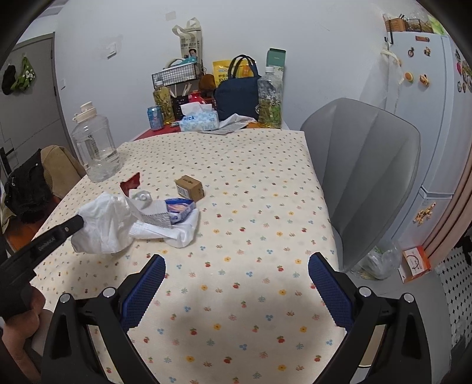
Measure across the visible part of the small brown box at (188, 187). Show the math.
Real size ≈ 5.7 cm
Opposite edges: (175, 181), (204, 195)
Size in the image = sqrt((204 - 175)^2 + (195 - 181)^2) = 32 px
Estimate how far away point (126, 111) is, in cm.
98.4
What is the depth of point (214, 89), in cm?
83.6
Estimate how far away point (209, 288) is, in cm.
19.2
